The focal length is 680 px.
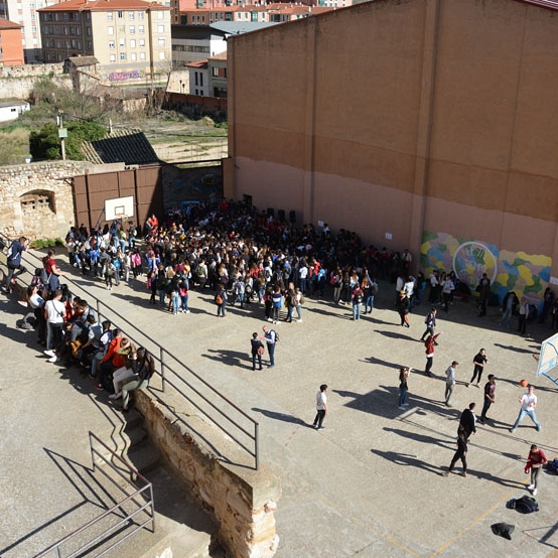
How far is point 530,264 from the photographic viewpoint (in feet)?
67.5

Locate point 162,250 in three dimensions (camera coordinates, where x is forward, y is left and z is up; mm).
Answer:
(23728, 4062, 1002)

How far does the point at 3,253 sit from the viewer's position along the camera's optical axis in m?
18.3

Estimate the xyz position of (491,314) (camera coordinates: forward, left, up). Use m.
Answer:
(20.99, -6.57, -1.11)

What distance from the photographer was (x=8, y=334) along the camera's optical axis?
13274 mm

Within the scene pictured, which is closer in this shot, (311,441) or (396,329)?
(311,441)

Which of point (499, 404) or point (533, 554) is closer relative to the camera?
point (533, 554)

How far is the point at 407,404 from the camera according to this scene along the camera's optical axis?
15756mm

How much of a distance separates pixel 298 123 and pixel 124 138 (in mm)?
11940

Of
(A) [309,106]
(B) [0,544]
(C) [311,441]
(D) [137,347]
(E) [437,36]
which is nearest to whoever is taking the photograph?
(B) [0,544]

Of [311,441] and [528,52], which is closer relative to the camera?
[311,441]

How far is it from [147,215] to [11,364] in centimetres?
1789

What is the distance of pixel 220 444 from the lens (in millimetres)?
9060

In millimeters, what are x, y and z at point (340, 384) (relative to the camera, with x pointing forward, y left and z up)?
(16694, -1524, -2590)

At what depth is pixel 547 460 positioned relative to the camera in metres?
13.7

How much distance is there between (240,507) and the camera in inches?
334

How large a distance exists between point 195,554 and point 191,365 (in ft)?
29.9

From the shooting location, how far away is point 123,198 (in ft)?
92.9

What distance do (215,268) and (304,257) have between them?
301 cm

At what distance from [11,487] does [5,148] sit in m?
34.0

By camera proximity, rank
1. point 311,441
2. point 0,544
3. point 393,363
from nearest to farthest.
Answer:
point 0,544, point 311,441, point 393,363

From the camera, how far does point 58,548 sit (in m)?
7.27

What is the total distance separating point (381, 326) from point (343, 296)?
2.09 m
